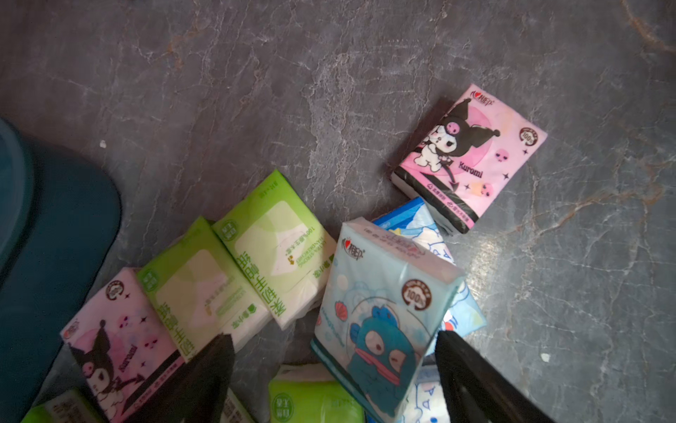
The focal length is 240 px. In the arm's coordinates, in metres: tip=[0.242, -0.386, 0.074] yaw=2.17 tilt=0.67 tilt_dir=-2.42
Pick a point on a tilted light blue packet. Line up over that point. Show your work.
Tilted light blue packet: pixel (379, 311)
Going straight down, the gripper lands at: (339, 330)
Gap right in the picture ≈ 0.019 m
Gap up in the picture ≈ 0.011 m
Picture right, in the arm's axes = (cos(yaw), sin(yaw)) = (cos(2.17), sin(2.17)) = (-0.564, 0.826)
Picture up, in the arm's axes = (-sin(yaw), cos(yaw)) = (-0.826, -0.564)
Move = gap right * picture right + gap up * picture up = 0.019 * (-0.564, 0.826) + 0.011 * (-0.826, -0.564) = (-0.020, 0.009) m
Goal = tip + move = (0.242, -0.386) + (-0.020, 0.009) = (0.222, -0.377) m
Length of the move = sqrt((-0.020)^2 + 0.009^2) = 0.022 m
Lined up before the move (within 0.02 m)? 0.022 >= 0.02, so no
